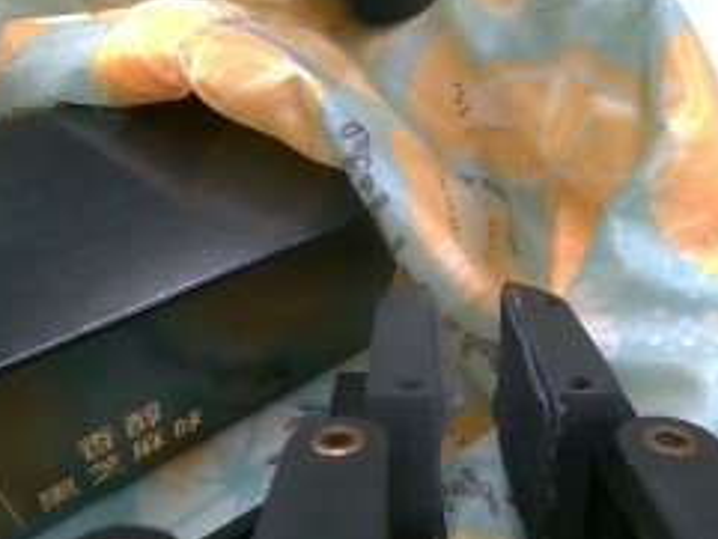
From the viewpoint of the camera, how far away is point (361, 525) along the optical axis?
5.7cm

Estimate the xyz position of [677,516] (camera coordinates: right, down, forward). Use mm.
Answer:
(28, 22, 54)

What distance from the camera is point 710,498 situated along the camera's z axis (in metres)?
0.06

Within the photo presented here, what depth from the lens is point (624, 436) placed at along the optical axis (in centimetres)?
6.6

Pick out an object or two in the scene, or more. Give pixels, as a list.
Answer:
- orange-slice patterned cloth [519,177]
- long black box [28,299]

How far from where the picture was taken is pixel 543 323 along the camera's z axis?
89mm

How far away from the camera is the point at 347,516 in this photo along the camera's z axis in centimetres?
5.8

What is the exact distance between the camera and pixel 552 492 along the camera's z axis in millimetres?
74

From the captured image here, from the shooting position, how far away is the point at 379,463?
65 millimetres

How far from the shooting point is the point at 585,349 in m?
0.08
